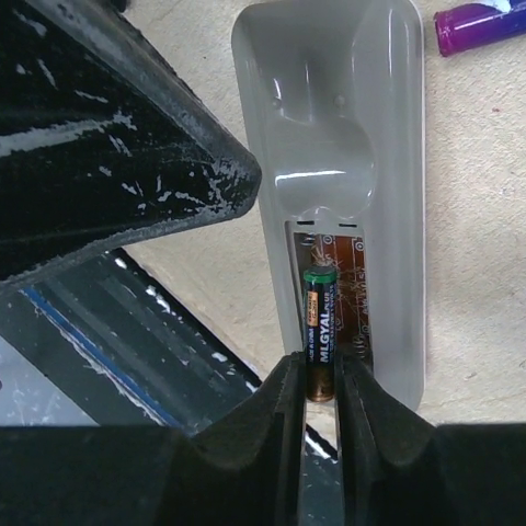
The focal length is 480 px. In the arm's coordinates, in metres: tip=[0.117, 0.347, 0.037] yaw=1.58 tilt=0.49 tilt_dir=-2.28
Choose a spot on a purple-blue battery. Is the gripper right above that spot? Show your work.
Purple-blue battery: at (475, 24)
Going straight down, the gripper lands at: (321, 353)
Error right in the picture ~ 0.032 m
Error up in the picture ~ 0.091 m
Picture right, in the arm's axes = (cos(yaw), sin(yaw)) = (cos(1.58), sin(1.58)) = (-0.009, 1.000)
Picture up, in the arm's axes = (-sin(yaw), cos(yaw)) = (-1.000, -0.009)
Move = error right * picture right + error up * picture up = 0.032 * (-0.009, 1.000) + 0.091 * (-1.000, -0.009) = (-0.091, 0.031) m
Goal = tip + move = (0.117, 0.347) + (-0.091, 0.031) = (0.026, 0.378) m
Length of the move = sqrt((-0.091)**2 + 0.031**2) = 0.096 m
Lined up (within 0.02 m)? 0.096 >= 0.02, so no
